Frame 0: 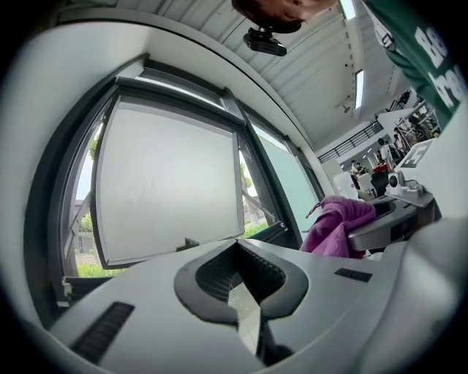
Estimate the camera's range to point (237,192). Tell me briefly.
Point (237,192) sits about 74.9 cm away.
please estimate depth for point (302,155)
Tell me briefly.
Point (302,155) sits about 273.2 cm away.
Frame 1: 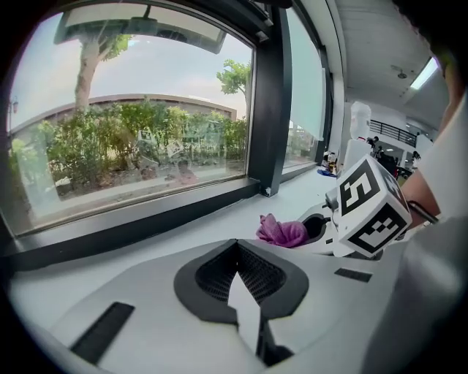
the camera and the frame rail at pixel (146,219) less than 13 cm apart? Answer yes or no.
No.
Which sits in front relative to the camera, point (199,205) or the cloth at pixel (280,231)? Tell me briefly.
The closer one is the cloth at pixel (280,231).
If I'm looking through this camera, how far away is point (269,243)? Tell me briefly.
Roughly 18.0 cm.
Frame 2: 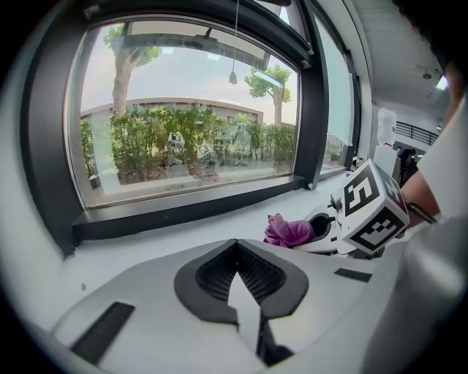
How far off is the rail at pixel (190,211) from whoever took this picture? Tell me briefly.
The depth is 26.1 cm.
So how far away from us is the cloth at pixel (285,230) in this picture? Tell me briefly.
That's 18.6 cm.
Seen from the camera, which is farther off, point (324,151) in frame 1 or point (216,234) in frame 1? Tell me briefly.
My answer is point (324,151) in frame 1.
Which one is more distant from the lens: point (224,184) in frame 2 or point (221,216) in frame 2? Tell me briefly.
The farther one is point (224,184) in frame 2.
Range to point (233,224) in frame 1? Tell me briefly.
Estimated at 26.8 cm.
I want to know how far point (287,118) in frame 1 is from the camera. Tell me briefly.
33.0 cm or so.
